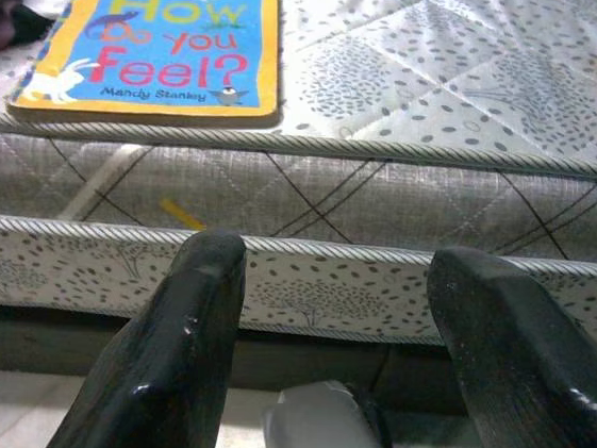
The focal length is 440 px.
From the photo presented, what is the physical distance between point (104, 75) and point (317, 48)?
16.1 centimetres

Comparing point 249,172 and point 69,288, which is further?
point 69,288

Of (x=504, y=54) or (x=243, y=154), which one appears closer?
(x=243, y=154)

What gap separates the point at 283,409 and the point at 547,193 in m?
0.22

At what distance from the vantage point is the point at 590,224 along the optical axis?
273 mm

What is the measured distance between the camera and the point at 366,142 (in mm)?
279

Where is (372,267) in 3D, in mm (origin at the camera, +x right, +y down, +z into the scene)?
(54, 32, 314)

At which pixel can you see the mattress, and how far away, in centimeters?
[319, 197], 28.2 centimeters

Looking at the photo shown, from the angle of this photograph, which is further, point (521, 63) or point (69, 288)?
point (69, 288)

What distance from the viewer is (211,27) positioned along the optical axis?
35.6 centimetres

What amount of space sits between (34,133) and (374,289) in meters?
0.26

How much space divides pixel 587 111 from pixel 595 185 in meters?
0.07

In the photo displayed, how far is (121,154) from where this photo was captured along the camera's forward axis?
289 mm

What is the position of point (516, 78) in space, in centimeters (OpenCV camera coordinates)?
(16.6, -11.1, 32.5)

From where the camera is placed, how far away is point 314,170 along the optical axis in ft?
0.91

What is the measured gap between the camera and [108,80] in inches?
11.94

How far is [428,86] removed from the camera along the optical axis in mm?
319

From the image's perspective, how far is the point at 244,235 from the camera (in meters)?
0.31
